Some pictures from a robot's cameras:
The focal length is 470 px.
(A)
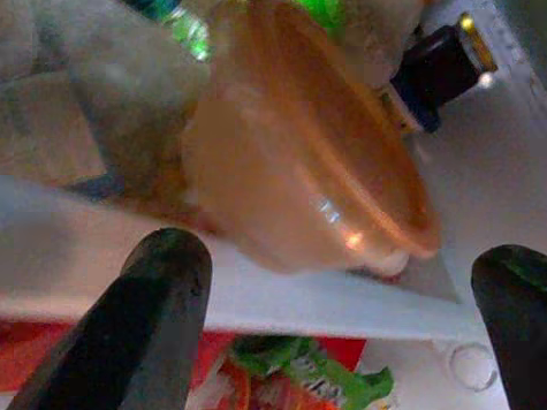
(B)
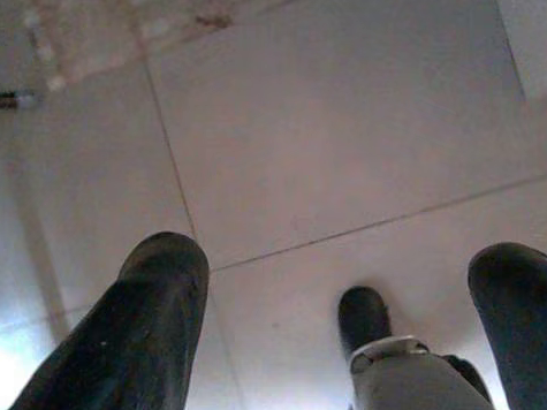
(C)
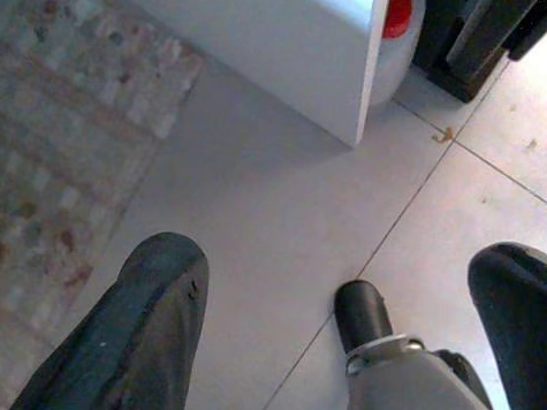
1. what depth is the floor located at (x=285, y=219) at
650 millimeters.
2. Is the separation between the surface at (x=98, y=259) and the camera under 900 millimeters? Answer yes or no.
Yes.
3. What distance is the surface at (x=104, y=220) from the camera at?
695 millimeters.
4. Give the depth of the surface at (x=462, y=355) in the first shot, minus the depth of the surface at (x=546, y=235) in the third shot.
-140 millimeters.
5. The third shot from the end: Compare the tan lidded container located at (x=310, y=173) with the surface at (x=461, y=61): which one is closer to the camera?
The tan lidded container located at (x=310, y=173).
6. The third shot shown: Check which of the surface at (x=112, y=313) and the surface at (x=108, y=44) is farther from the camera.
The surface at (x=108, y=44).
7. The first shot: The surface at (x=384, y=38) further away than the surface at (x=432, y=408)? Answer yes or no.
No.
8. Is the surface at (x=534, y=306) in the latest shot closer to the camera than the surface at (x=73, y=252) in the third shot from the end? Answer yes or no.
Yes.
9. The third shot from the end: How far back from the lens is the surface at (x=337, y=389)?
421 millimeters.
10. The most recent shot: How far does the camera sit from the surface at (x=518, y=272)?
81 millimeters.
